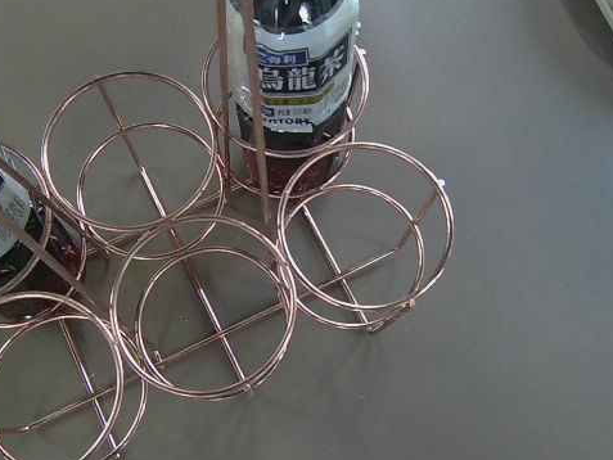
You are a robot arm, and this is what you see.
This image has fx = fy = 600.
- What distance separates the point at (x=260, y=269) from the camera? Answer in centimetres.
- 40.0 cm
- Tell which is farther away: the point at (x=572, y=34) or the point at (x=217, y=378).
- the point at (x=572, y=34)
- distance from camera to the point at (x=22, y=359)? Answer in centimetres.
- 37.1 cm
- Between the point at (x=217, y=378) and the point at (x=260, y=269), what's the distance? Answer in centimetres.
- 7.7 cm
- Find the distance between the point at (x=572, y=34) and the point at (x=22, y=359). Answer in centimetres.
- 46.1 cm
